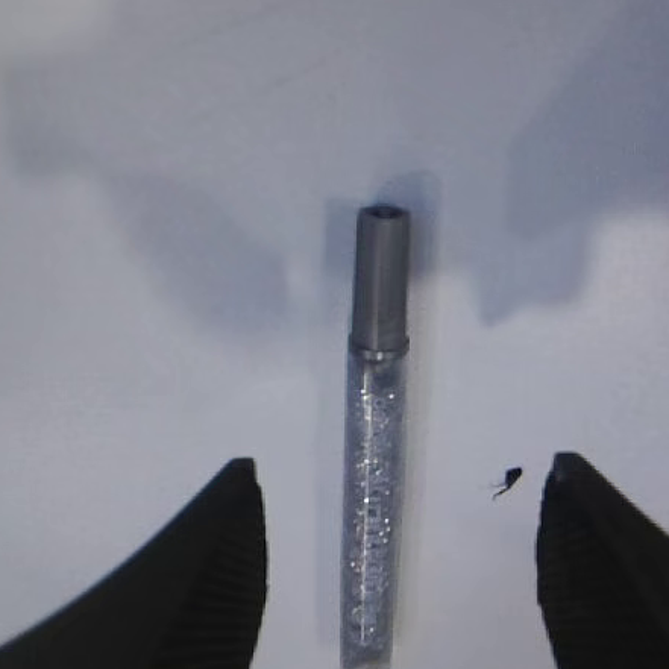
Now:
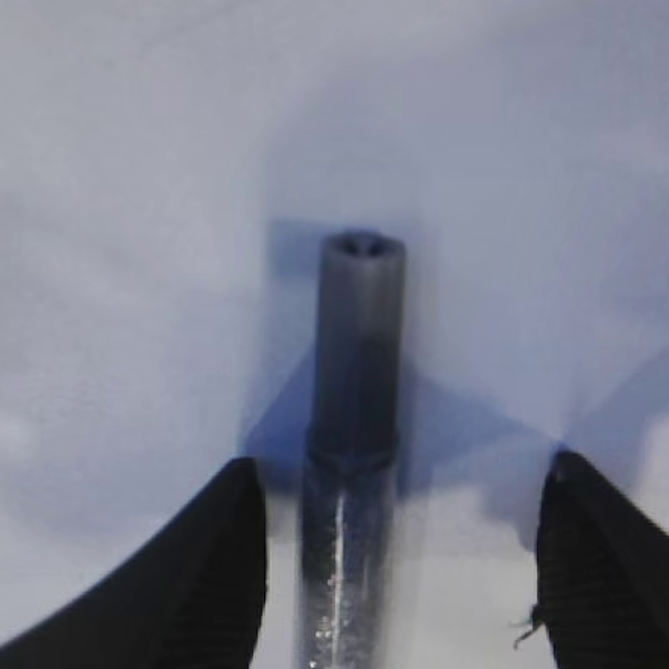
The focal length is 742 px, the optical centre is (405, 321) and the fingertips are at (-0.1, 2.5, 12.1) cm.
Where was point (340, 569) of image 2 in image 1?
[370, 425]
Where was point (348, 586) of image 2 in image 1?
[375, 438]
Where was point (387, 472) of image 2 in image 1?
[402, 362]
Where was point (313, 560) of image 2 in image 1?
[352, 420]
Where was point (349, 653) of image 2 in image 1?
[377, 487]
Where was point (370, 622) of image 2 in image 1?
[392, 467]
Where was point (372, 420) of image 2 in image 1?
[389, 325]
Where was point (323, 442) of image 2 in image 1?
[357, 340]
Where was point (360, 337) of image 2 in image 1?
[380, 269]
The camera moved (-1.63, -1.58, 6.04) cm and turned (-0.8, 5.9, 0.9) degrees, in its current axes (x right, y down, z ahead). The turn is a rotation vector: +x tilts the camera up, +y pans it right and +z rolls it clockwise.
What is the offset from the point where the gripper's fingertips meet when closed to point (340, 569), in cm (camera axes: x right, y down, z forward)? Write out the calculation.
Same point in image 1: (370, 425)
Lens distortion: small
With the camera's turn undone = (370, 425) rotated by (0.8, -5.9, -0.9) degrees = (294, 417)
Shift in y = 417 - 569 = -152 px
Pixels from centre = 417 - 321 = 96 px
Depth = (focal length * move down - pixels from centre * move ahead) / shift = (742 * (-1.58) - 96 * 6.04) / (-152) = (-1172.36 - 579.84) / (-152) = -1752.2 / (-152) = 11.5 cm
Right of the camera = (x - centre x) * depth / focal length = (340 - 405) * 11.5 / 742 = -1.0 cm
Down from the camera = (y - centre y) * depth / focal length = (569 - 321) * 11.5 / 742 = 3.8 cm
From the fingertips = (right, down, depth) - fingertips = (-1.0, 3.8, 11.5) - (-0.1, 2.5, 12.1) = (-0.9, 1.3, -0.6) cm
Is that point where the fingertips would close? yes
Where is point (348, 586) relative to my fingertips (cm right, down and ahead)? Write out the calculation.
Same point in image 1: (375, 438)
Lens distortion: small
With the camera's turn undone = (375, 438) rotated by (0.8, -5.9, -0.9) degrees = (300, 430)
Shift in y = 430 - 586 = -156 px
Pixels from centre = 430 - 321 = 109 px
Depth = (focal length * move down - pixels from centre * move ahead) / shift = (742 * (-1.58) - 109 * 6.04) / (-156) = (-1172.36 - 658.36) / (-156) = -1830.72 / (-156) = 11.7 cm
Right of the camera = (x - centre x) * depth / focal length = (348 - 405) * 11.7 / 742 = -0.9 cm
Down from the camera = (y - centre y) * depth / focal length = (586 - 321) * 11.7 / 742 = 4.2 cm
From the fingertips = (right, down, depth) - fingertips = (-0.9, 4.2, 11.7) - (-0.1, 2.5, 12.1) = (-0.8, 1.7, -0.4) cm
Is that point where the fingertips would close? maybe
